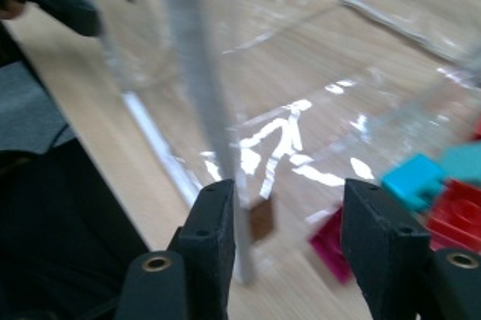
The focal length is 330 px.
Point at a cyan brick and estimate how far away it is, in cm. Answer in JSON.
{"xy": [413, 182], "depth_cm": 17.8}
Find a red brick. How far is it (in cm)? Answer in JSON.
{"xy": [465, 217], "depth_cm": 17.4}
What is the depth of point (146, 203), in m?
0.221
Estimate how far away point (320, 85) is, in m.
0.272
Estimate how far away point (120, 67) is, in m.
0.278
